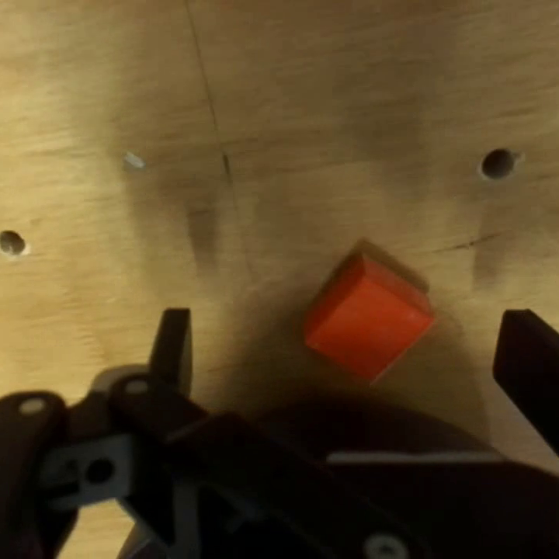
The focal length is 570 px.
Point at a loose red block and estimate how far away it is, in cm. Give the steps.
Position in the image: (369, 322)
Opposite edges: (334, 364), (405, 266)
Size in the image = sqrt((405 - 334)^2 + (364 - 266)^2) = 121 px
Real size ≈ 4.0 cm
Distance from the camera = focal length * real size / size in the image = 570 * 4.0 / 121 = 18.8 cm
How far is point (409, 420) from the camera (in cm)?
20.6
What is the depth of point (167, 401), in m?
0.109
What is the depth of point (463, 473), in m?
0.092
